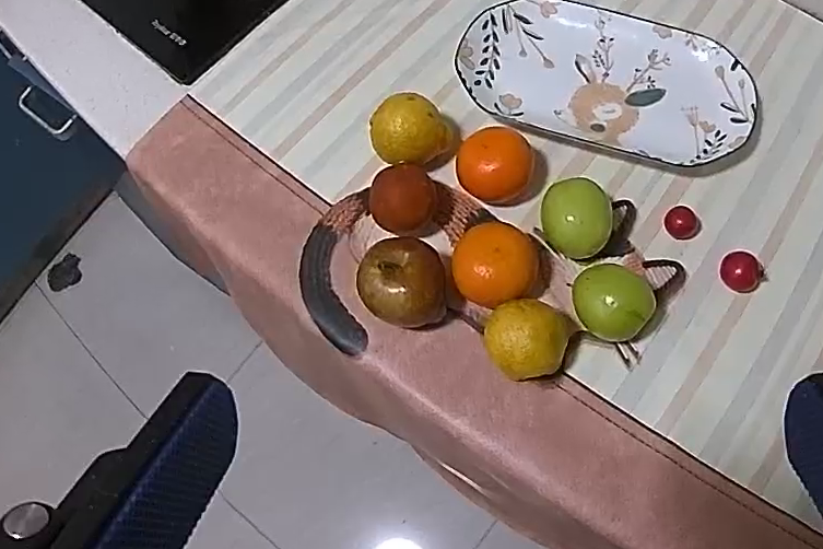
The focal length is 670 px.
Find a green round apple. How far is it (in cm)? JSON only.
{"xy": [577, 218], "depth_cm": 49.8}
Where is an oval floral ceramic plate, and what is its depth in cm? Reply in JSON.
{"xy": [504, 51], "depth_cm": 63.0}
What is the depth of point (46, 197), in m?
1.265
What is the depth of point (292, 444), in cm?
117.7
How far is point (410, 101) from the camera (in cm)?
53.7
